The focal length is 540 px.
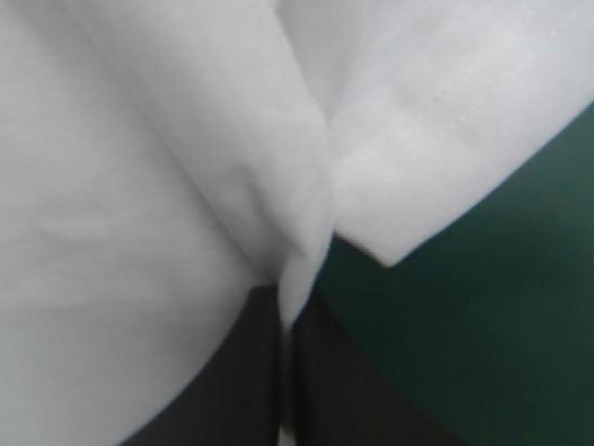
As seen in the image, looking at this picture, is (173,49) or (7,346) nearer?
(173,49)

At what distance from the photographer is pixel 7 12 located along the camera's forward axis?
0.366ft

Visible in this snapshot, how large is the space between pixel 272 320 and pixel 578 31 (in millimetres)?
79

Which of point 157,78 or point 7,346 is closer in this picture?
point 157,78

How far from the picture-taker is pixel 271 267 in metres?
0.121

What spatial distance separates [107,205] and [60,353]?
42 mm

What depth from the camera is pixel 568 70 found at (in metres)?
0.105

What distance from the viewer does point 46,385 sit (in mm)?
141

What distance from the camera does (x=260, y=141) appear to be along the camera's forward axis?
0.106 metres

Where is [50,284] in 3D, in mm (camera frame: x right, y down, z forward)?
(-60, 15, 132)

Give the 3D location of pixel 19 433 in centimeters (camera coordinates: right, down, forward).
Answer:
(-7.3, 5.5, 14.6)

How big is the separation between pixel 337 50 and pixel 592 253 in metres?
0.069

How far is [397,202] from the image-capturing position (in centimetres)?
11.3

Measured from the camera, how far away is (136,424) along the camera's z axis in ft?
0.467

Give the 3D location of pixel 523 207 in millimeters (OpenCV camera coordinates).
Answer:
(47, -3, 116)

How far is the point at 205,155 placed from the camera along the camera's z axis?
0.110m

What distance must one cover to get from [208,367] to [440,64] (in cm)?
7.2

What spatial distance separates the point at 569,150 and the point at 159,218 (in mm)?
88

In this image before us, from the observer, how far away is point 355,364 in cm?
8.8

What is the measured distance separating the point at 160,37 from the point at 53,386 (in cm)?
9.4
